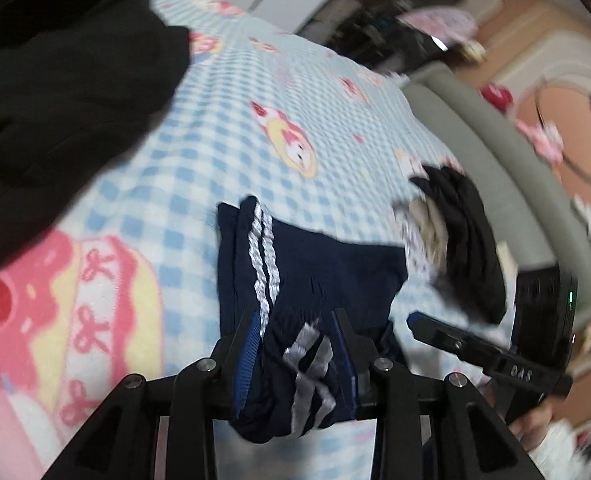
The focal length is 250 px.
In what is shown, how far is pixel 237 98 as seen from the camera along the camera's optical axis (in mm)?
288

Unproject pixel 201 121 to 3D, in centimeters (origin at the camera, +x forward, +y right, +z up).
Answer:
(22.8, -9.6, 12.2)

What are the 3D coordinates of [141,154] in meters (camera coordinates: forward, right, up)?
(0.172, -0.124, 0.071)

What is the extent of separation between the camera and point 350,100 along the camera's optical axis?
0.667 metres

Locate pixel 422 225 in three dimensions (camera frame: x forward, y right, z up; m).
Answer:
(0.421, 0.229, 0.028)

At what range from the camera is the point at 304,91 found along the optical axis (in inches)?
20.24

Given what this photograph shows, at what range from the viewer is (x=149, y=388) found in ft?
0.201

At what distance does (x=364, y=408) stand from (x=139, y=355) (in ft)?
0.335

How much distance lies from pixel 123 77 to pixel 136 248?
145 mm

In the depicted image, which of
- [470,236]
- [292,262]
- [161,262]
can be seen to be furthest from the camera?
[470,236]

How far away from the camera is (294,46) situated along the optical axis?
733 millimetres

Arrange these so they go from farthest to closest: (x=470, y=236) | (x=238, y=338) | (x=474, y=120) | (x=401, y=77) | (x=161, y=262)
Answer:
(x=401, y=77) > (x=474, y=120) > (x=470, y=236) > (x=161, y=262) > (x=238, y=338)

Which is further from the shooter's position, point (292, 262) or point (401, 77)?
point (401, 77)

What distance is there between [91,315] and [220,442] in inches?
3.63

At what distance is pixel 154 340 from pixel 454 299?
463 mm

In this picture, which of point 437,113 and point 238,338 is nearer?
point 238,338

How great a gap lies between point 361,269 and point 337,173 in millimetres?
185

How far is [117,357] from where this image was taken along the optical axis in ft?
0.286

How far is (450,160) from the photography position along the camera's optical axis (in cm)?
84.1

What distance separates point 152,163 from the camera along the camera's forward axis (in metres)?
0.172

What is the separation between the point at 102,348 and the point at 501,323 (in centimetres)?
63.5

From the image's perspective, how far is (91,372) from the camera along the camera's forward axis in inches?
2.88

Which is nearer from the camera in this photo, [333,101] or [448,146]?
[333,101]
